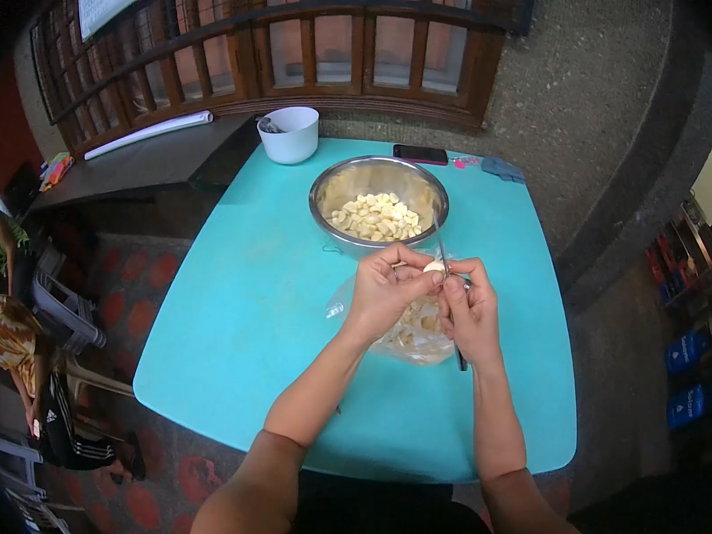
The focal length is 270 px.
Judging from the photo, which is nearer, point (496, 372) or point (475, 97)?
point (496, 372)

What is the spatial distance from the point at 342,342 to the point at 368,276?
0.074 metres

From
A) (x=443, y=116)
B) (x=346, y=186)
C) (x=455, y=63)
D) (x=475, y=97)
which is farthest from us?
(x=455, y=63)

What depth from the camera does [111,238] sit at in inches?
61.70

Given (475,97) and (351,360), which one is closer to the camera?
(351,360)

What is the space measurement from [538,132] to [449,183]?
1.264ft

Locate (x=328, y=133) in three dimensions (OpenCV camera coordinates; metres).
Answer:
(-0.095, -0.459, 0.857)

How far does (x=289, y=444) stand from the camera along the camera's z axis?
0.901 feet

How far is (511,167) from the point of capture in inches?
28.40

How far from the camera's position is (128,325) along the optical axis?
1.187 m

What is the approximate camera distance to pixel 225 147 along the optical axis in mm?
675

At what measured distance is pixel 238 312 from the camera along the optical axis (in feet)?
1.594

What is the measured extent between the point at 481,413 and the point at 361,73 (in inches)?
32.47

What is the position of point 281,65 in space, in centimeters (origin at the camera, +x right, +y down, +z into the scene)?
(-31.6, -83.9, 87.4)

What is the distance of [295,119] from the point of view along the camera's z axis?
0.694 m

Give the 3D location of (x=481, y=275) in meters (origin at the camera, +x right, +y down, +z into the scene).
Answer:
(0.132, 0.009, 0.267)

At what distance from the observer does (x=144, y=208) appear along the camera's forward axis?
122.1 centimetres

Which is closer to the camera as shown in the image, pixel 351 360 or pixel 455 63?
pixel 351 360

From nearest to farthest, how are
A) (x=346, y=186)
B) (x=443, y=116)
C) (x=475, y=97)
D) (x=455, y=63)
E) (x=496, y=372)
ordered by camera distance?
(x=496, y=372), (x=346, y=186), (x=475, y=97), (x=443, y=116), (x=455, y=63)

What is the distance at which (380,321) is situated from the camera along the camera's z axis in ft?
0.890

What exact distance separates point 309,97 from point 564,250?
1238 mm

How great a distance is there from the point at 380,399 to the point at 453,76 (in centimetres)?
109.3

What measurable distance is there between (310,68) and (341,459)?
36.93 inches
